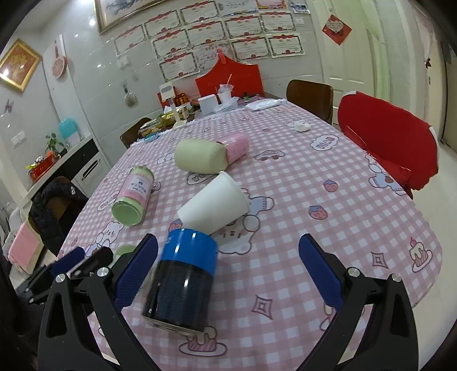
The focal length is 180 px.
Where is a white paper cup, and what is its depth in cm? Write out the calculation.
Location: (221, 202)
Edges: (198, 192), (226, 223)
Apparent size = sqrt((226 - 198)^2 + (223 - 192)^2) = 42 px
Physical size ≈ 5.9 cm
Depth = focal length * physical size / apparent size = 180 * 5.9 / 42 = 25.3 cm
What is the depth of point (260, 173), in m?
0.351
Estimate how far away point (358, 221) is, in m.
0.200
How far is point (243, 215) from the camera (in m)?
0.276
